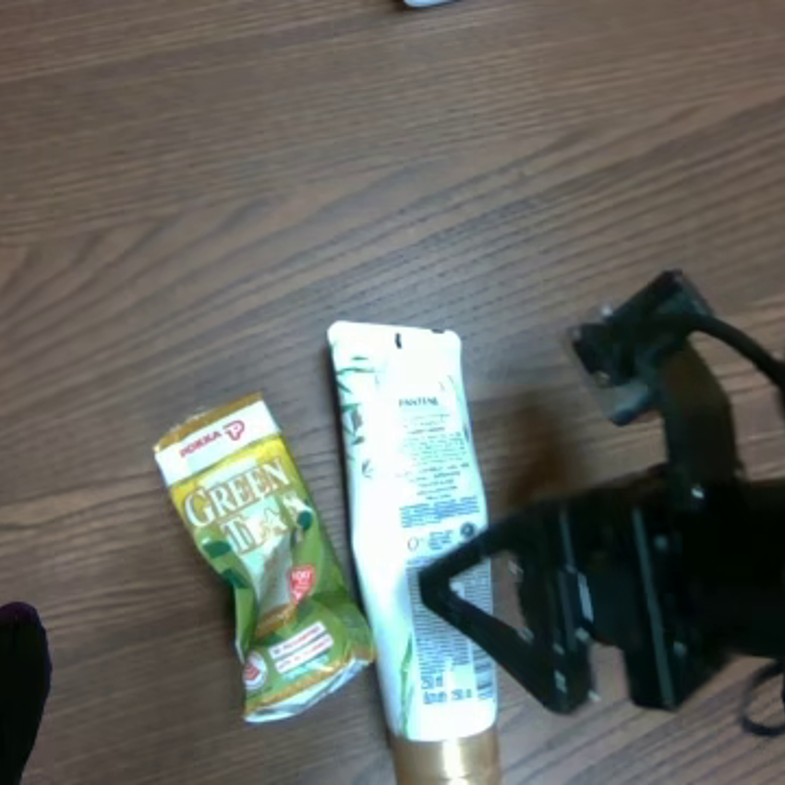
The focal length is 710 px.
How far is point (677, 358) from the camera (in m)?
0.243
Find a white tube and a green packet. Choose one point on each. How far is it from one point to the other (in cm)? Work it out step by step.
White tube: pixel (406, 424), depth ~ 32.3 cm
Green packet: pixel (240, 498), depth ~ 30.1 cm
Gap in the image plane ~ 7.7 cm
Depth gap = 32.3 - 30.1 = 2.2 cm
Total distance = sqrt(gap in the image plane**2 + depth gap**2) = sqrt(7.7**2 + 2.2**2) = 8.0 cm
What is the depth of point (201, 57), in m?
0.374
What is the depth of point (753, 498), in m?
0.224
